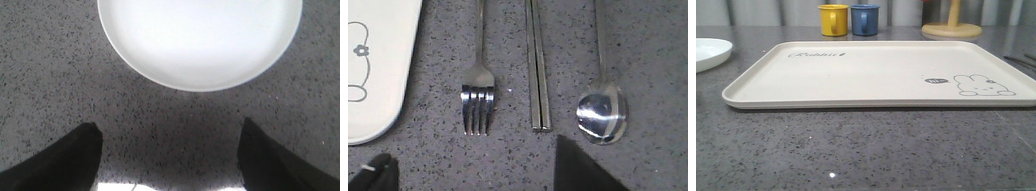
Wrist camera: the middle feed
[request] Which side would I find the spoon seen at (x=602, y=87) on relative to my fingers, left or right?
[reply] right
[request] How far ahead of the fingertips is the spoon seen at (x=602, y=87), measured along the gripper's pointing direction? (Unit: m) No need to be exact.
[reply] ~0.19m
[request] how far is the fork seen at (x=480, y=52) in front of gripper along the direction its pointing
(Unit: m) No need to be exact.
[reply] ~0.21m
